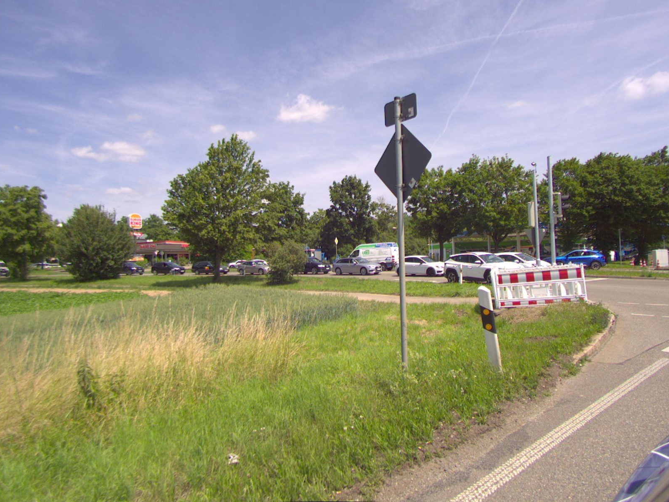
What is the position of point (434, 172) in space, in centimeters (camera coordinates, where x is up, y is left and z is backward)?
(935, -1241, -5166)

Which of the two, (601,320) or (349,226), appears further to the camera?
(349,226)

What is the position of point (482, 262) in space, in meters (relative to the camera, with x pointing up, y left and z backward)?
(-0.58, -7.45, -21.01)

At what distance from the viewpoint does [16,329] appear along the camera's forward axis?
39.5ft

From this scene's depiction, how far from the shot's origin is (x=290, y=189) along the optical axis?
5611cm

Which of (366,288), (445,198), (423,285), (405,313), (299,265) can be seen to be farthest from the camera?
(445,198)

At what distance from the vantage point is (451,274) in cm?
2287

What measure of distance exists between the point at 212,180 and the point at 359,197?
77.1 ft

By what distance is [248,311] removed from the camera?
42.0 feet

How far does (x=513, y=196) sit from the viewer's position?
42565 millimetres

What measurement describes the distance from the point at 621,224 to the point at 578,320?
4301 cm

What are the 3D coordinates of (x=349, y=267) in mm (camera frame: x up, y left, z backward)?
(-1321, -1264, -34590)

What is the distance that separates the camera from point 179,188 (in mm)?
31218

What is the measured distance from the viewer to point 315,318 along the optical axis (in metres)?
12.9

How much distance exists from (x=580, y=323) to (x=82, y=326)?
13.6 meters

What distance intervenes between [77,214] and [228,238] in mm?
17850

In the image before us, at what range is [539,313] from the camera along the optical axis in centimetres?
964

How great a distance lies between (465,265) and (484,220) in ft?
75.0

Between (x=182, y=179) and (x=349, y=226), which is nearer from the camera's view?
(x=182, y=179)

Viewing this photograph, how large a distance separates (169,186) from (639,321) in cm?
3005

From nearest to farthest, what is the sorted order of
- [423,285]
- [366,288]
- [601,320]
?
[601,320]
[423,285]
[366,288]

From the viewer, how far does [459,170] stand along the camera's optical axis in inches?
1930

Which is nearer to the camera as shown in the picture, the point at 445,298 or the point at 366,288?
the point at 445,298
